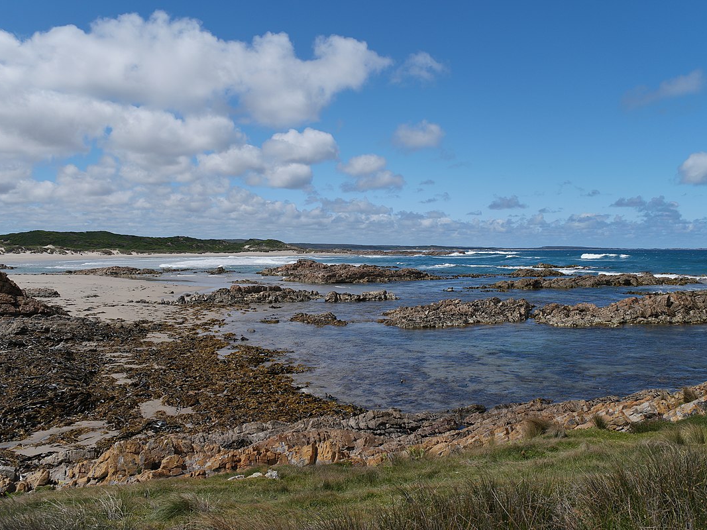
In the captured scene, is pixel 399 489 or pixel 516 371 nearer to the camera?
pixel 399 489

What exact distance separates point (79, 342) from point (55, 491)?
1454cm

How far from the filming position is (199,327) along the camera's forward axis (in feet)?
82.5

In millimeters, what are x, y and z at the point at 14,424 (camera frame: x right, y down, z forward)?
(-8416, 3994, 11198)

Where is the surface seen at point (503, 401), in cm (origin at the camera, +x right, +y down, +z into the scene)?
(477, 432, 1372)

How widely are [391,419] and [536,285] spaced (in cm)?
3902

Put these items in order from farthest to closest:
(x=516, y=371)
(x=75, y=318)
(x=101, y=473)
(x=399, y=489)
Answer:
(x=75, y=318) → (x=516, y=371) → (x=101, y=473) → (x=399, y=489)

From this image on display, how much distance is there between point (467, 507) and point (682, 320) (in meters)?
29.4

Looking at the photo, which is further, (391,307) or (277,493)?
(391,307)

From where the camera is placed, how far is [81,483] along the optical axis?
26.4 feet

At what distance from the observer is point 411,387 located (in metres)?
15.1

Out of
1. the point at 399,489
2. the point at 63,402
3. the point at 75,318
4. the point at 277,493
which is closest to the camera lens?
the point at 399,489

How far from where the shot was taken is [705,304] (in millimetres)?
28039

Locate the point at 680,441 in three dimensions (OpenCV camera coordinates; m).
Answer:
(6.13, 3.32, 8.02)

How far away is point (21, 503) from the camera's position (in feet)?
20.4

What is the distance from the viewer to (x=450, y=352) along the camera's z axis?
20170 mm

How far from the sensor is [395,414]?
11.9 meters

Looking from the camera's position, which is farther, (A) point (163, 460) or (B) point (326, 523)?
(A) point (163, 460)

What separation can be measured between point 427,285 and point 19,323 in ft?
131

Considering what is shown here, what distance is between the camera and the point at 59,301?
1263 inches

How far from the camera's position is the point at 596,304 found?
3464 centimetres

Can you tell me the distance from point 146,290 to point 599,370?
126 feet

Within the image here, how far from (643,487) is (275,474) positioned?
601cm
